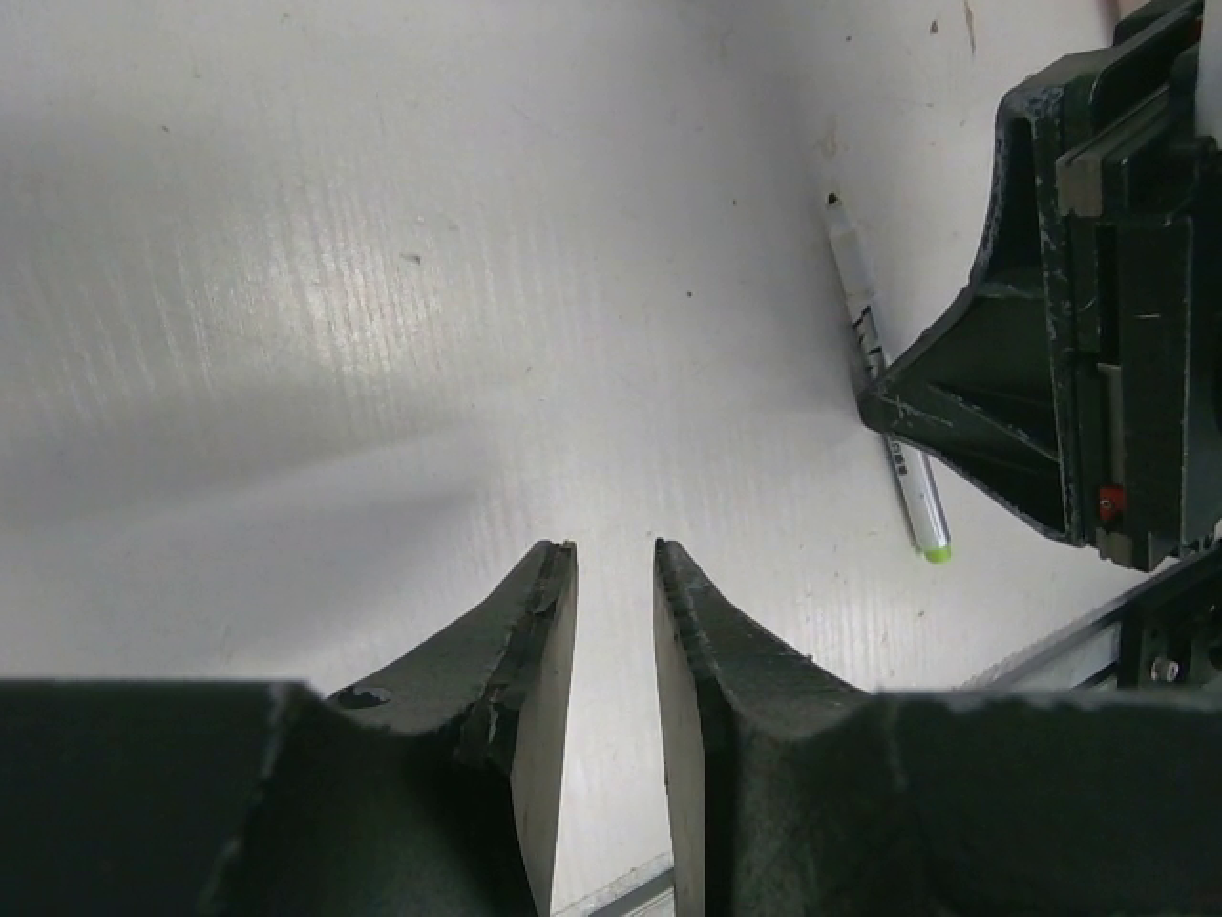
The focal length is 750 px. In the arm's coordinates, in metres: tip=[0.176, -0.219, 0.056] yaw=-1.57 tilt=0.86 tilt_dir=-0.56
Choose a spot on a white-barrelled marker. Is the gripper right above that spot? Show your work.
White-barrelled marker: pixel (846, 234)
Going straight down, the gripper lands at: (526, 513)
Gap right in the image ≈ 0.100 m
Gap up in the image ≈ 0.072 m
Image right, in the arm's axes = (cos(yaw), sin(yaw)) = (cos(-1.57), sin(-1.57)) = (0.001, -1.000)
Image up, in the arm's axes = (-sin(yaw), cos(yaw)) = (1.000, 0.001)
Move = gap right × image right + gap up × image up = 0.100 × (0.001, -1.000) + 0.072 × (1.000, 0.001) = (0.072, -0.100) m
New position = tip + move = (0.176, -0.219) + (0.072, -0.100) = (0.248, -0.319) m
Length of the move = √(0.072² + (-0.100)²) = 0.123 m
Lined up (within 0.02 m)? 0.123 ≥ 0.02, so no
